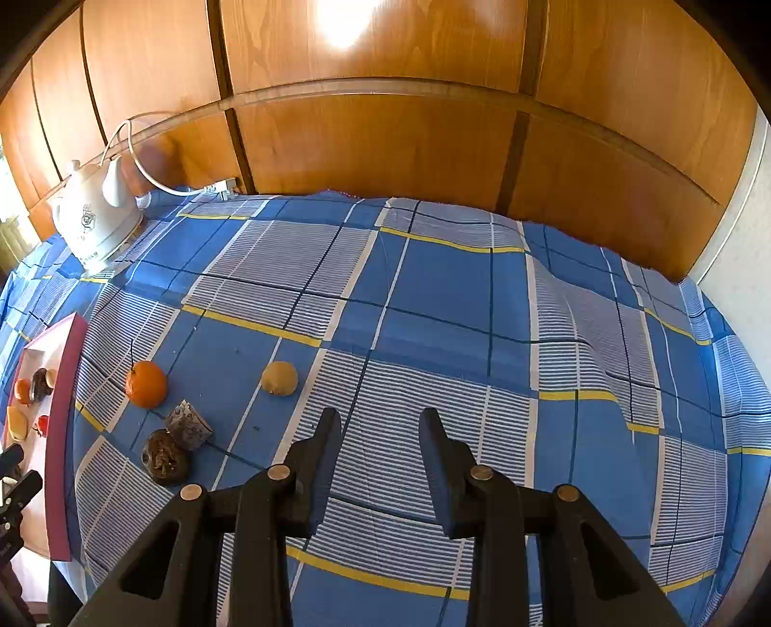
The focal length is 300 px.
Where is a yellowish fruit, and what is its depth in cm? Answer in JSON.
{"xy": [280, 379], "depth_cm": 20.1}
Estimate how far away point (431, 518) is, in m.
0.162
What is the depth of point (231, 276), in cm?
28.6
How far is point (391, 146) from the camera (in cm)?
31.9
